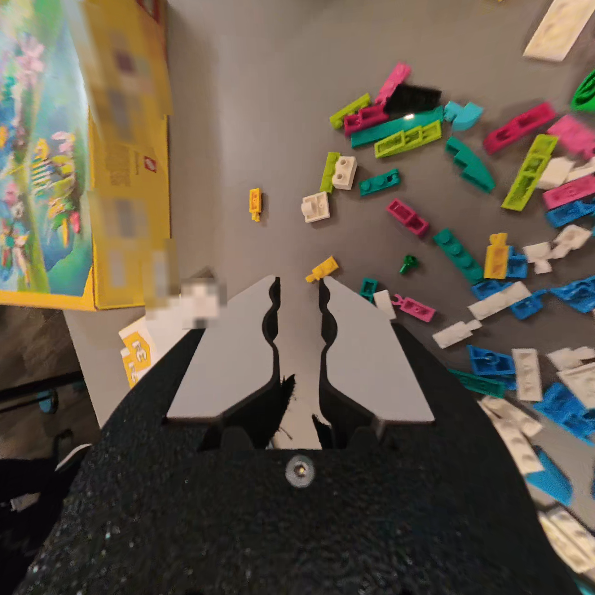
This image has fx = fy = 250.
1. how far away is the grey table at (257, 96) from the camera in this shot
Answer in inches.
7.1 inches
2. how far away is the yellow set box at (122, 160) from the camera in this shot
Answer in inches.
7.3 inches
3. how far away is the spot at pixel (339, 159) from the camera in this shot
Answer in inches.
5.8 inches
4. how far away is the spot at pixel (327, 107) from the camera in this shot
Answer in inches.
6.3 inches
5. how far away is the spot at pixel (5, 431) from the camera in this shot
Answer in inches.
87.1 inches
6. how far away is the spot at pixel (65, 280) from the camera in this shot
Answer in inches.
7.3 inches
